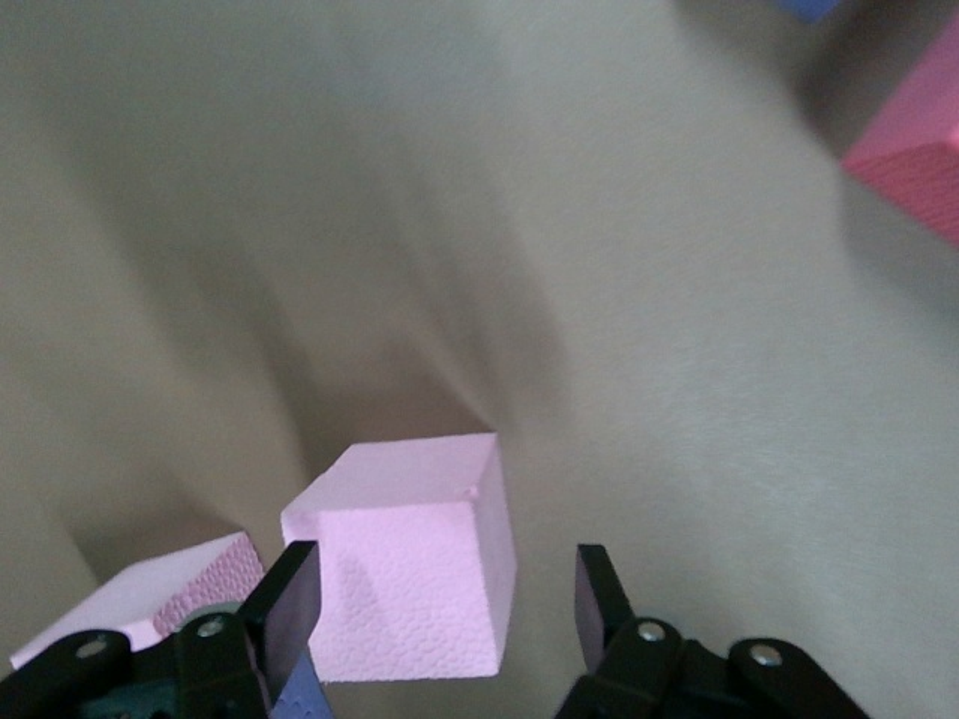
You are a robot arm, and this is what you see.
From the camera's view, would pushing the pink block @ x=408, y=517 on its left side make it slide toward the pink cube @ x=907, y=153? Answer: yes
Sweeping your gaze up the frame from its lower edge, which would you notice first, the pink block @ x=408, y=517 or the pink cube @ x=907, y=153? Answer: the pink block
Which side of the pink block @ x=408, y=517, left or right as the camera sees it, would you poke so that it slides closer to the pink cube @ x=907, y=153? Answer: left
